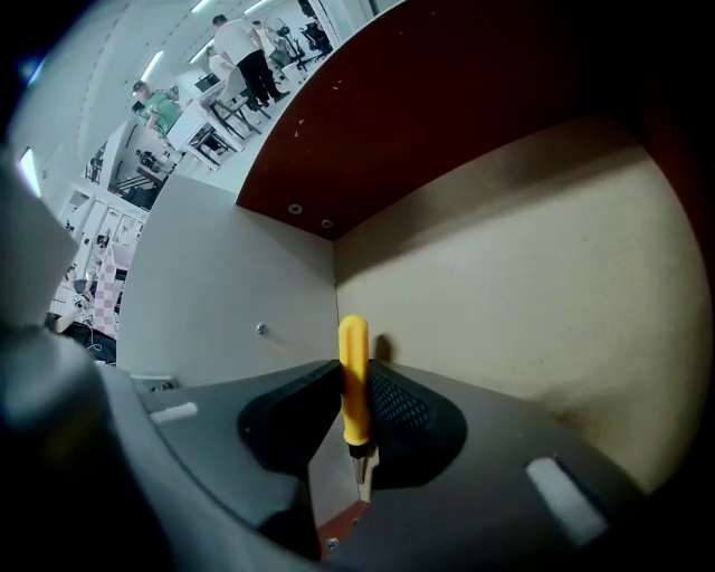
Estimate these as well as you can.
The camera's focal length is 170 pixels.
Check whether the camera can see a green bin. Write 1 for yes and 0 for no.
0

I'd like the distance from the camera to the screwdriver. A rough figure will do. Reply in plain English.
Around 100 mm.

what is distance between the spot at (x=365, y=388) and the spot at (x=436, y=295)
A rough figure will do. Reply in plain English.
Estimated: 75 mm.

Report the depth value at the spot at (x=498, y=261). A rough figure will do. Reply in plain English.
The depth is 70 mm.

